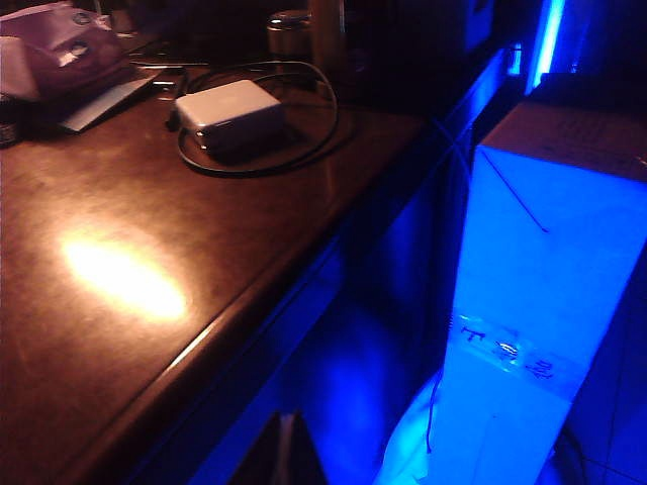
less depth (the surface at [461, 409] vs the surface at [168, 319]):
the surface at [168, 319]
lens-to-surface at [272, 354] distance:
280 millimetres
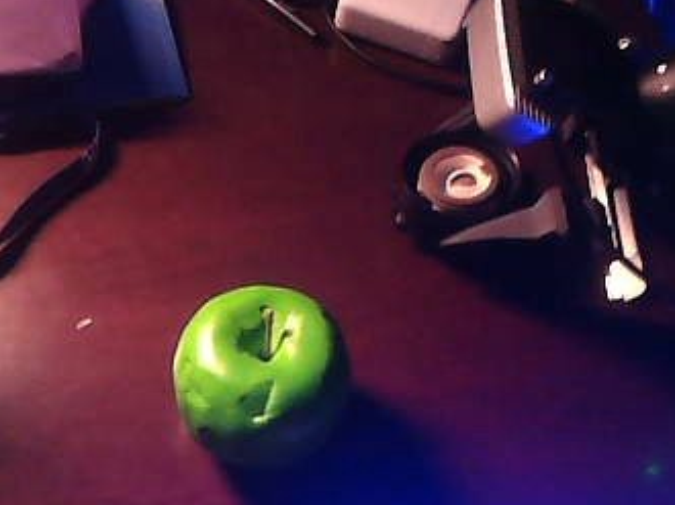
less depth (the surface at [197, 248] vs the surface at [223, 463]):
the surface at [223, 463]
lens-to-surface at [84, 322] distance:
473 millimetres
